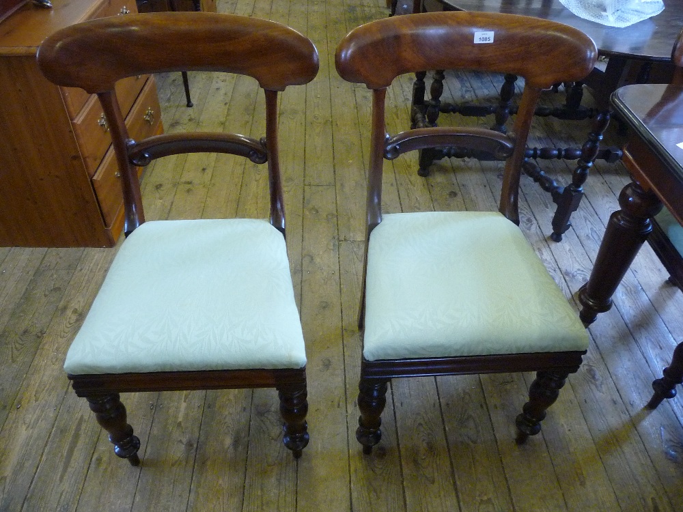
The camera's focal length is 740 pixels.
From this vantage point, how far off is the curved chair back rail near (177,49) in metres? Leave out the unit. 1.40
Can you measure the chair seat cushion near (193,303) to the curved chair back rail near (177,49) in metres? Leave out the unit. 0.48
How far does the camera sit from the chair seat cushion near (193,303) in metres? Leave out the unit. 1.40
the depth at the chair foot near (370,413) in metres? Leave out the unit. 1.51
